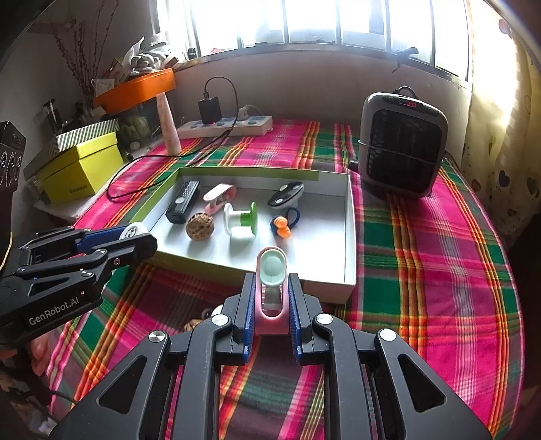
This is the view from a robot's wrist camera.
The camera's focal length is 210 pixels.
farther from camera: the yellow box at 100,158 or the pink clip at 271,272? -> The yellow box
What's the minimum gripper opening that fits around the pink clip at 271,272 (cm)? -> 1.7 cm
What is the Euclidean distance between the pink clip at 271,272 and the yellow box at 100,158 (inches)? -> 20.2 in
